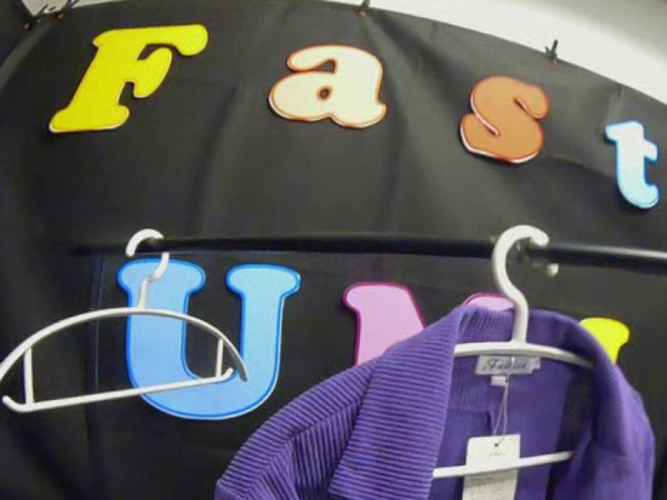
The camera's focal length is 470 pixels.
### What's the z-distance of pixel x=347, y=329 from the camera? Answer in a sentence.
Seen from the camera, pixel x=347, y=329 lies at a depth of 81.1 centimeters.

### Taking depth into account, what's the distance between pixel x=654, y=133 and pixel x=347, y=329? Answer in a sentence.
The vector from pixel x=654, y=133 to pixel x=347, y=329 has a length of 102.5 centimeters.

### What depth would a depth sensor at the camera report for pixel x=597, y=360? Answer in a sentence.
The image puts pixel x=597, y=360 at a depth of 28.8 centimeters.

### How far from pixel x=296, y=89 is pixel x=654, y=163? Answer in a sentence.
The vector from pixel x=654, y=163 to pixel x=296, y=89 has a length of 91.1 centimeters.

